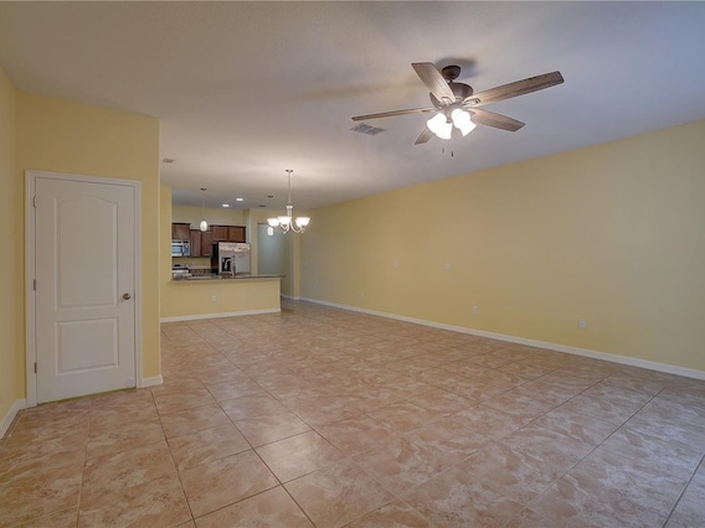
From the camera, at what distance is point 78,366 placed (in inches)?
130

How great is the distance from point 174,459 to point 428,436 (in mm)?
1718

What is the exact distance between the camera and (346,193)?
7794 mm

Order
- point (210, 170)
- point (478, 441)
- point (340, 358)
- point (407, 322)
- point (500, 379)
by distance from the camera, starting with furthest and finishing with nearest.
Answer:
point (407, 322), point (210, 170), point (340, 358), point (500, 379), point (478, 441)

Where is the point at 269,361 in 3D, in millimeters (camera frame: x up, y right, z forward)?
(-1222, -1030, 4435)

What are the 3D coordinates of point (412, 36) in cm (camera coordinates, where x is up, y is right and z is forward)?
(147, 39, 225)

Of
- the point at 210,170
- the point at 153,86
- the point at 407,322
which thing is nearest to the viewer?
the point at 153,86

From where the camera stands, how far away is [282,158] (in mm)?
5019

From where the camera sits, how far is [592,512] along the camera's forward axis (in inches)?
70.0

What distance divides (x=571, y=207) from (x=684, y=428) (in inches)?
112

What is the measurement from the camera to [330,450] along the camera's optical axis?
237 cm

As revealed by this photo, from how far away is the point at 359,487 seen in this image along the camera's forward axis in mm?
1982

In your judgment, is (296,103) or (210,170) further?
(210,170)

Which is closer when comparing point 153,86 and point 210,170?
point 153,86

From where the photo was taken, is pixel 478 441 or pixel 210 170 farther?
pixel 210 170

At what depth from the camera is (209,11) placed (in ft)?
6.77

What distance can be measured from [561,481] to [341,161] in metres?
4.45

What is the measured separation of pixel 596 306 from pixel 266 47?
4.66 meters

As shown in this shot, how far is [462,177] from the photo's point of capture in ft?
19.6

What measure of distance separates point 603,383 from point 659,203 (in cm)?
213

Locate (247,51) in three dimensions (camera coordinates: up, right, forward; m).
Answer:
(1.47, -0.72, 2.44)

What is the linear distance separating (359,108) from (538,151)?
2755 mm

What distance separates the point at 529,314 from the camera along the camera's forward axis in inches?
200
